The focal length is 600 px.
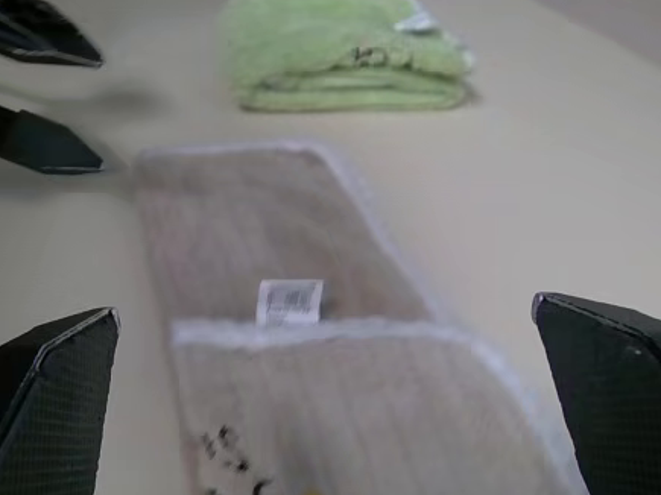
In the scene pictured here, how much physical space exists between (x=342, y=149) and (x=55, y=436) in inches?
12.54

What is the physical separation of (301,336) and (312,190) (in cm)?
11.1

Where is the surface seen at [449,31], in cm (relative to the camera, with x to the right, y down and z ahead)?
(10.7, -19.8, 57.8)

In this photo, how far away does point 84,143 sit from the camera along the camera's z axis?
12.51 inches

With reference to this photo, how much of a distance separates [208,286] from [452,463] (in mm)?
122

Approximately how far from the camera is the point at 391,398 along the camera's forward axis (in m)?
0.22

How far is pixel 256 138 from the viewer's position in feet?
1.21

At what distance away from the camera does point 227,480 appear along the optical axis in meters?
0.19

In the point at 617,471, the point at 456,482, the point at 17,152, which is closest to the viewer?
the point at 617,471

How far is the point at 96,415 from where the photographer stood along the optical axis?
0.09 m

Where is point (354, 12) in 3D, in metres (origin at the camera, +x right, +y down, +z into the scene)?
(0.017, -0.171, 0.455)

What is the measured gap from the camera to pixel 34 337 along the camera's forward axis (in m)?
0.08

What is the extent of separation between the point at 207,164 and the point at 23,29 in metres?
0.12

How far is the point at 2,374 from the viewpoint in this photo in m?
0.07

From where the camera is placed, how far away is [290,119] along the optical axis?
39.7 cm

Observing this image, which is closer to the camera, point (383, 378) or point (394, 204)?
point (383, 378)

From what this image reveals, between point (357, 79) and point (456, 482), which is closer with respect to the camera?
point (456, 482)

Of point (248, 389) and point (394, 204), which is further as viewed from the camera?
point (394, 204)

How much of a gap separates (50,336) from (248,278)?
187 millimetres

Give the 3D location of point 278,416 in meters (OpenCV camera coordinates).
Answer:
(-0.018, 0.060, 0.208)

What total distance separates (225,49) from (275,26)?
4.0 cm

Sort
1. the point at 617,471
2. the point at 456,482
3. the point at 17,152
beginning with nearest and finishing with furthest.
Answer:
the point at 617,471 → the point at 456,482 → the point at 17,152

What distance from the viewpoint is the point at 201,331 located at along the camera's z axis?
0.24 metres
